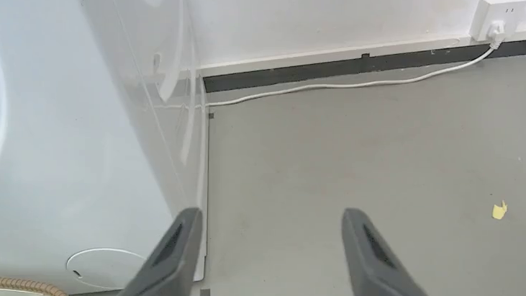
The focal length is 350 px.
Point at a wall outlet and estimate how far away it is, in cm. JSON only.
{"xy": [501, 8], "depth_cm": 76.9}
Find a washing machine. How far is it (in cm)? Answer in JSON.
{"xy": [6, 121], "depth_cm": 28.6}
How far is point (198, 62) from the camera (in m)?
0.811
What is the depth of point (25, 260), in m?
0.440
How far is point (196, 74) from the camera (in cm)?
72.0
